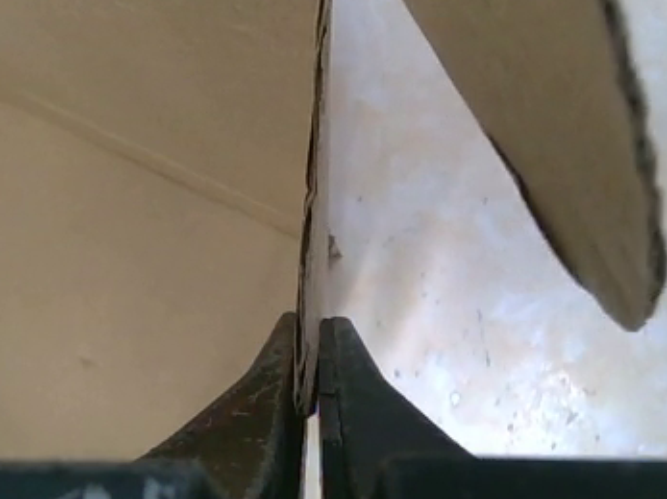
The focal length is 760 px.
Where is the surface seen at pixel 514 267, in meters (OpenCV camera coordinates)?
(0.076, 0.008, 0.317)

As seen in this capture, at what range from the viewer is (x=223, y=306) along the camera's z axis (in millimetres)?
325

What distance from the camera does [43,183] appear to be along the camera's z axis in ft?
1.088

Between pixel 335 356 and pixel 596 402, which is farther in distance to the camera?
pixel 596 402

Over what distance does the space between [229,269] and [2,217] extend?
0.344ft

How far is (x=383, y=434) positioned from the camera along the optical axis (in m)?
0.088

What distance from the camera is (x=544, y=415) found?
1.033 feet

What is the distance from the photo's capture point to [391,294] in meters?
0.321

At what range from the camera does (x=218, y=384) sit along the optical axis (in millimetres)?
323

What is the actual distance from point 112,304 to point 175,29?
16.8 centimetres

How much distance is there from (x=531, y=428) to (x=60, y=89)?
9.14 inches

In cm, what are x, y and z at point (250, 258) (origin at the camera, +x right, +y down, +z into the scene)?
(-3.5, 0.4, 32.4)

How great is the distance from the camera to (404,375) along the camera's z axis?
1.049 ft

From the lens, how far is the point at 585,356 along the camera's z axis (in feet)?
1.031

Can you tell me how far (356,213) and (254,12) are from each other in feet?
0.532

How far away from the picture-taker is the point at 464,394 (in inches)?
12.51

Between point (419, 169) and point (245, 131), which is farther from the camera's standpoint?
point (419, 169)

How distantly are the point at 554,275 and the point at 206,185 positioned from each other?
150mm

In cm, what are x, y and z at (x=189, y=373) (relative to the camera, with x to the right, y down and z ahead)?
(-6.2, 5.3, 32.4)

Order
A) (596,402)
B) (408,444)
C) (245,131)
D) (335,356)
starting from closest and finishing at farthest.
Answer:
1. (408,444)
2. (335,356)
3. (245,131)
4. (596,402)

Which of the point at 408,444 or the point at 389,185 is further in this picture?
the point at 389,185

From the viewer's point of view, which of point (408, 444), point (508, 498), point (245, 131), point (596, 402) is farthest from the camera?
point (596, 402)
